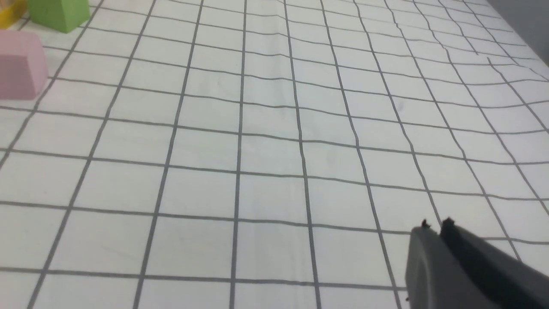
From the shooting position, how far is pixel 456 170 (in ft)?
1.031

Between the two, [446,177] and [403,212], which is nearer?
[403,212]

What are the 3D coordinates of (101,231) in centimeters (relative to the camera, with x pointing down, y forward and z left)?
(4.0, 22.0, 10.2)

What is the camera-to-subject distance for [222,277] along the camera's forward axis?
214 mm

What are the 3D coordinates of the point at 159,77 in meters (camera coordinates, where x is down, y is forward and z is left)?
(-0.070, 0.327, 0.103)

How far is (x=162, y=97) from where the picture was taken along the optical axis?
31.1cm

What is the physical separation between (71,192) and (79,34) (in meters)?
0.184

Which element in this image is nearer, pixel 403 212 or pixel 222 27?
pixel 403 212

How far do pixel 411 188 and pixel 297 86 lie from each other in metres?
0.138

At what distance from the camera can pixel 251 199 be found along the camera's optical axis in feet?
0.839

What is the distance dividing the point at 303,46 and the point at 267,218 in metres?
0.228

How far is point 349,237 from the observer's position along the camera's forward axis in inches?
9.78

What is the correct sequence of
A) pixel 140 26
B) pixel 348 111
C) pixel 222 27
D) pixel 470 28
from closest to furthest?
pixel 348 111, pixel 140 26, pixel 222 27, pixel 470 28

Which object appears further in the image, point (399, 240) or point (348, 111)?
point (348, 111)

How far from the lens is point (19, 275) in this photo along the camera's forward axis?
0.195 metres

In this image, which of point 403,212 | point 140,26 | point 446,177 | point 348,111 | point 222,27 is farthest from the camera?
point 222,27

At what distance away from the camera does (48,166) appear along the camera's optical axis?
0.801 ft

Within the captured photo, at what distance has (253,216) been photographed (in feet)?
0.807

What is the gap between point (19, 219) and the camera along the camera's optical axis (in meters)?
0.216

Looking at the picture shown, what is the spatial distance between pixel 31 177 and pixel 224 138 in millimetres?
124

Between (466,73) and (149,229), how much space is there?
37.2 cm

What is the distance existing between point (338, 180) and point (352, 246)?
0.182 feet

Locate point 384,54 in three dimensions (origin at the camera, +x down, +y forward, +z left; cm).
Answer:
(-11.8, 43.0, -11.3)
